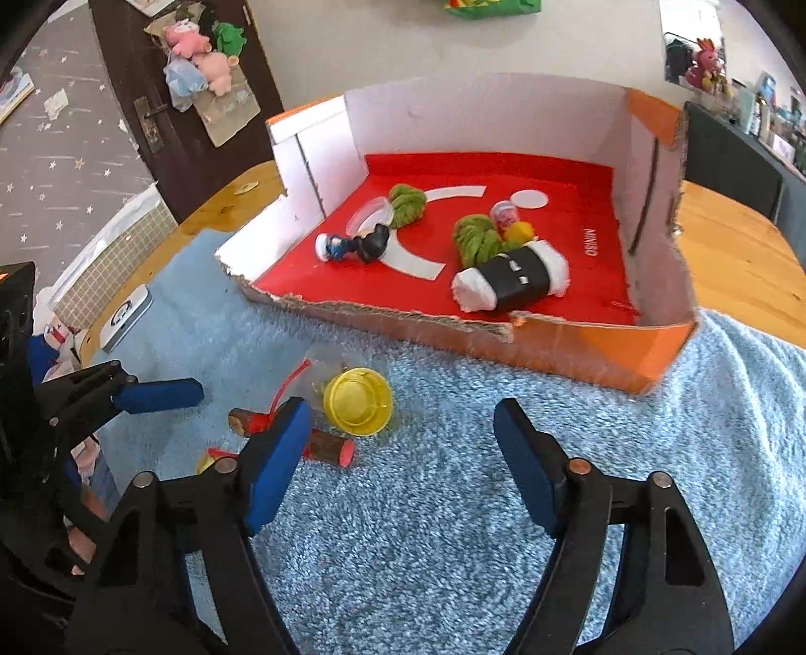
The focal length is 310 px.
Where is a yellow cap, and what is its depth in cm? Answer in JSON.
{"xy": [356, 401], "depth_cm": 13.7}
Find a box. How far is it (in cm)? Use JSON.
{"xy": [605, 148], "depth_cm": 19.3}
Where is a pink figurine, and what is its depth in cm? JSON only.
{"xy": [222, 85], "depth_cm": 86.1}
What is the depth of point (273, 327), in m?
0.202
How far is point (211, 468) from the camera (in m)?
0.069
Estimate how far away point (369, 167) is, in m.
0.319
